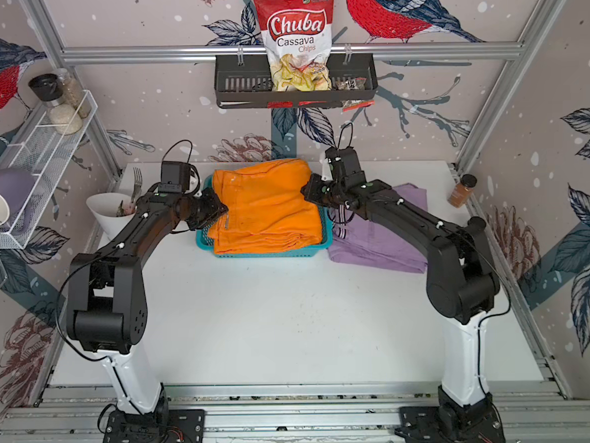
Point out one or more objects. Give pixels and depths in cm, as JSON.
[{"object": "brown spice bottle", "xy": [458, 197], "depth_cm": 109.3}, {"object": "red cassava chips bag", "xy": [295, 24], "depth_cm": 81.5}, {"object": "black lidded jar", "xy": [47, 87], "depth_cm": 79.4}]
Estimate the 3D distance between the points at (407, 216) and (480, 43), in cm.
63.5
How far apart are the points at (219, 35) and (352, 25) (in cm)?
34.6
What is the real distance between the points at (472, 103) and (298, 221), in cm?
68.6
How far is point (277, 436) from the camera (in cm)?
74.2
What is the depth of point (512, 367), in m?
0.824
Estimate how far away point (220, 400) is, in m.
0.814
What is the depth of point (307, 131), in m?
1.202
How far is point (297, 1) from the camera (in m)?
0.806
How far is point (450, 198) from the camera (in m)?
1.124
